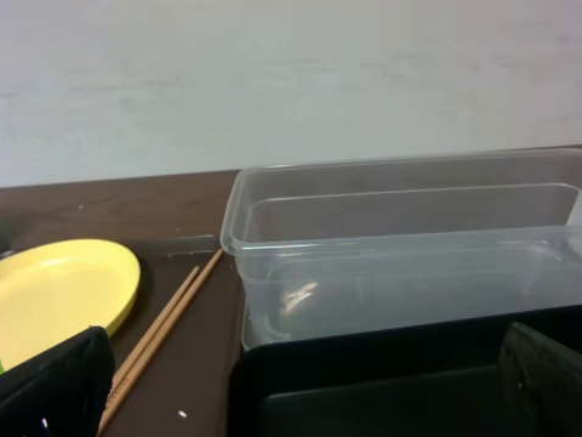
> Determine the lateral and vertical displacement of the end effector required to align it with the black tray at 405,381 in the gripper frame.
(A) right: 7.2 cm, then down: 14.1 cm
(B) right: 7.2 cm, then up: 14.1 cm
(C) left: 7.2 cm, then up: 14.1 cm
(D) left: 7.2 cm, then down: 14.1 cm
A
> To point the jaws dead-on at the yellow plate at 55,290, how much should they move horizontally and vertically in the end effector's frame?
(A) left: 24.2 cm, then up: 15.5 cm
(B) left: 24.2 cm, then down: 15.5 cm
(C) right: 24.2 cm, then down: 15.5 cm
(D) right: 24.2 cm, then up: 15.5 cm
B
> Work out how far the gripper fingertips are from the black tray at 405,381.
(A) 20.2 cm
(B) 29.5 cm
A
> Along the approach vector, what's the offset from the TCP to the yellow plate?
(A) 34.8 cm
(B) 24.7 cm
B
